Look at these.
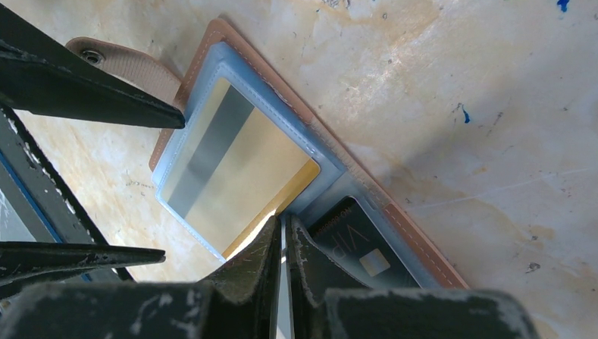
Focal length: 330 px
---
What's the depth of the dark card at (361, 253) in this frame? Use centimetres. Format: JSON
{"answer_cm": 12.9}

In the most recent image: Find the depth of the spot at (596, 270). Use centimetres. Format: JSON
{"answer_cm": 9.6}

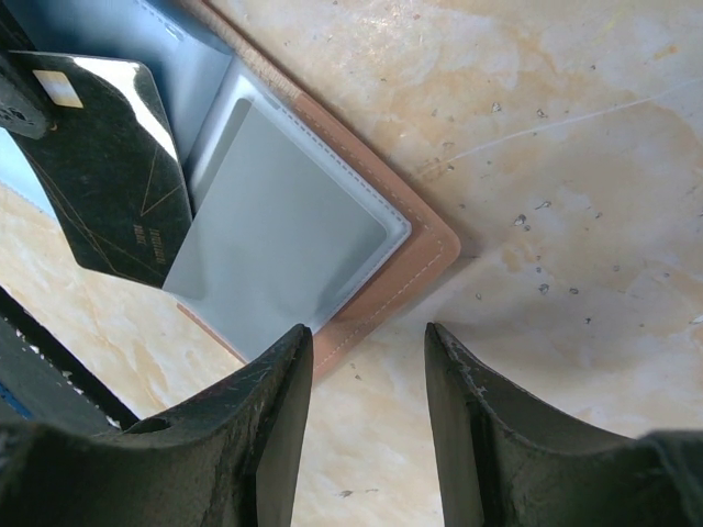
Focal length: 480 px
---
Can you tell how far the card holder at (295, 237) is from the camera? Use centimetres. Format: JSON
{"answer_cm": 13.8}

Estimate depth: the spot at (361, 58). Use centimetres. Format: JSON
{"answer_cm": 11.5}

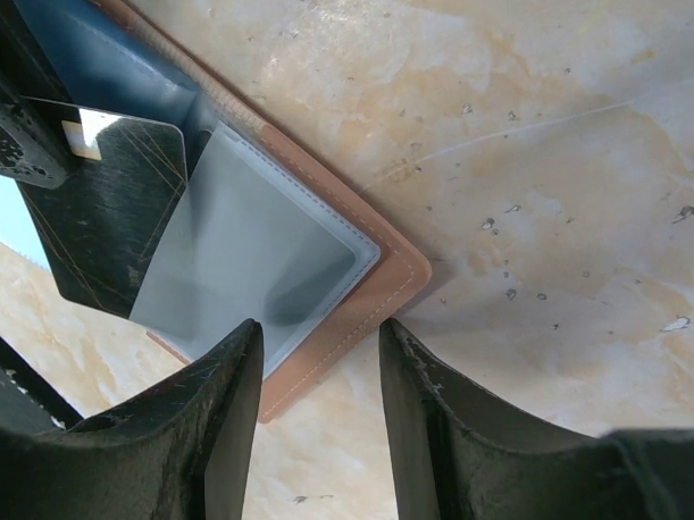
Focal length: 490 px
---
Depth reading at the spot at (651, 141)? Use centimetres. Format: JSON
{"answer_cm": 10.4}

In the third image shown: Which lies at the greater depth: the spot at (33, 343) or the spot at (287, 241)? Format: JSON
{"answer": "spot at (33, 343)"}

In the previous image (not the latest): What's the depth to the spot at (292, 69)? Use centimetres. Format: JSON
{"answer_cm": 12.3}

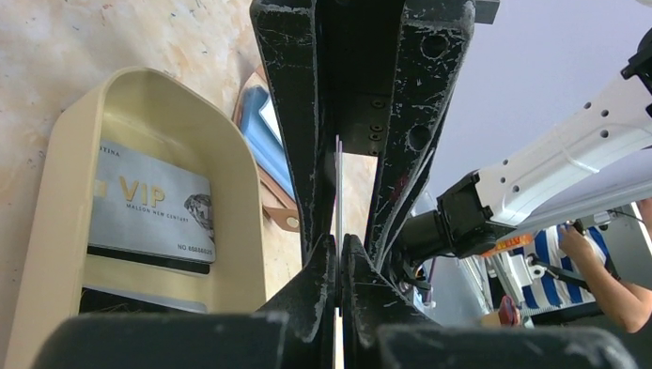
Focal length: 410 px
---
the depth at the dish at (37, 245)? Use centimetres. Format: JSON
{"answer_cm": 15.4}

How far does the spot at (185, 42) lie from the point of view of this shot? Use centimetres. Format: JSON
{"answer_cm": 30.9}

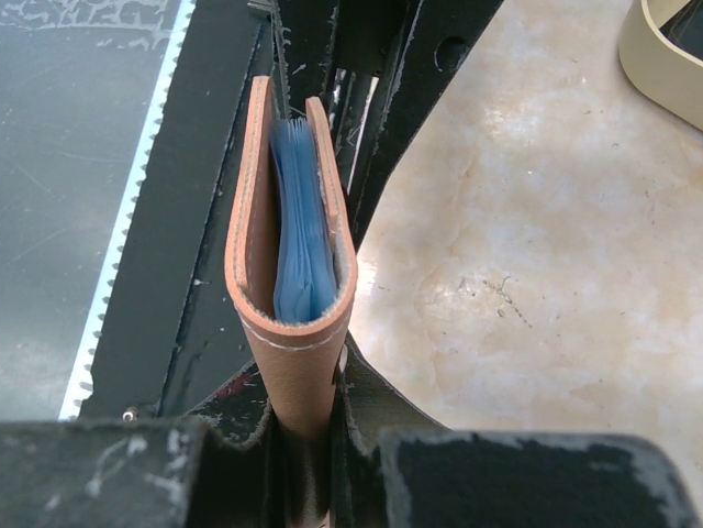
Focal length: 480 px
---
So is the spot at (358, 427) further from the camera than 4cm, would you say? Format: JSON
{"answer": true}

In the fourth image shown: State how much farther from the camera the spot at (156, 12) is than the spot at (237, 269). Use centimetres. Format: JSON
{"answer_cm": 6.2}

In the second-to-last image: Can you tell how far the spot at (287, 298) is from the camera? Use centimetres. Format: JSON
{"answer_cm": 8.7}

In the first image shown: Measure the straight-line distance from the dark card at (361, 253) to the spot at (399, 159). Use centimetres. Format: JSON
{"answer_cm": 4.0}

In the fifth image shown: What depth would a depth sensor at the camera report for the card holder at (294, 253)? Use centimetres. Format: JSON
{"answer_cm": 8.6}

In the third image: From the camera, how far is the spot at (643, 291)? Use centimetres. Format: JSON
{"answer_cm": 12.0}

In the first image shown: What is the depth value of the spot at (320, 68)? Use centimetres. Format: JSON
{"answer_cm": 12.1}

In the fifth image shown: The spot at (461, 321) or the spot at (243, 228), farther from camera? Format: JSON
{"answer": "spot at (461, 321)"}

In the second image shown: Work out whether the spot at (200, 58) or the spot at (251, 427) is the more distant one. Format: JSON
{"answer": "spot at (200, 58)"}

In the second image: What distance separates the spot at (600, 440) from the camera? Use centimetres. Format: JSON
{"answer_cm": 6.5}

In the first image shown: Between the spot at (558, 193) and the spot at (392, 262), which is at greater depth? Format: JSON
{"answer": "spot at (392, 262)"}

